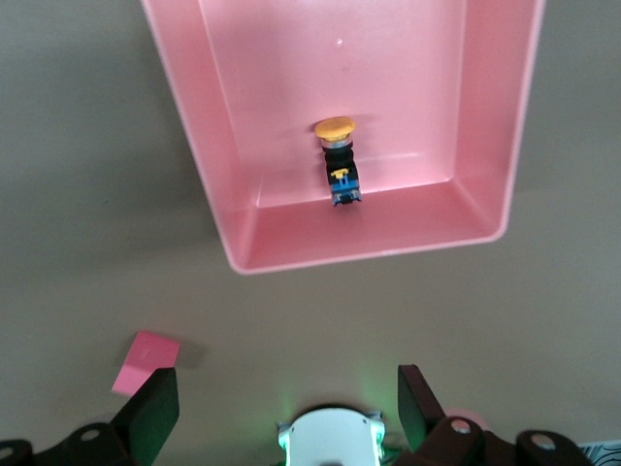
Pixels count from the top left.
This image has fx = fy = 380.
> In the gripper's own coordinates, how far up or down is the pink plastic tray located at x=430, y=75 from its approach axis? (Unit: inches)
up 7.2 inches
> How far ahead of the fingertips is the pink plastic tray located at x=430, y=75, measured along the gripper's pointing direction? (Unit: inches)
7.7 inches
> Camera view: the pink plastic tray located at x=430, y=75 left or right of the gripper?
right
